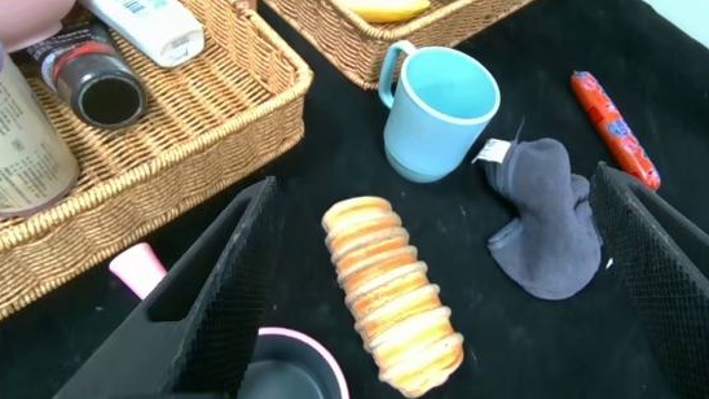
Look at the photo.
Q1. Could the gripper sweep through the whole right half of the photo and hit the cloth at <544, 248>?
a. no b. yes
A1. b.

Q2. Assuming x increases rightward, does the cup at <463, 104> have a larger x-coordinate than the image's centre pixel?
a. no b. yes
A2. b.

